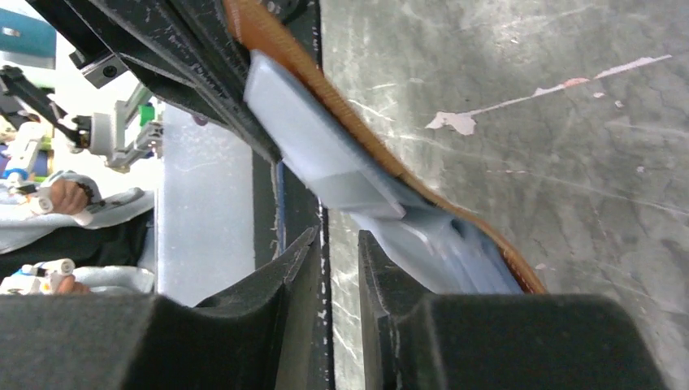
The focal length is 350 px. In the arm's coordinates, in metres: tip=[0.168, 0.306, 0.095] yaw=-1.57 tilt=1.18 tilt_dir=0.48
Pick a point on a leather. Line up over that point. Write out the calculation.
Leather: pixel (254, 28)
Spot straight below the gripper: (451, 233)
Gap right in the picture ≈ 0.022 m (as if seen from straight overhead; perspective puts the point's pixel left of the landing spot)
Gap up in the picture ≈ 0.064 m
Picture right, in the arm's axes = (cos(yaw), sin(yaw)) = (cos(-1.57), sin(-1.57)) = (0.001, -1.000)
Picture up, in the arm's axes = (-sin(yaw), cos(yaw)) = (1.000, 0.001)
Move = gap right × picture right + gap up × picture up = 0.022 × (0.001, -1.000) + 0.064 × (1.000, 0.001) = (0.064, -0.022) m
New position = tip + move = (0.168, 0.306) + (0.064, -0.022) = (0.232, 0.284) m
Length of the move = √(0.064² + (-0.022)²) = 0.068 m
Lined up before moving (within 0.02 m)? 0.068 ≥ 0.02, so no
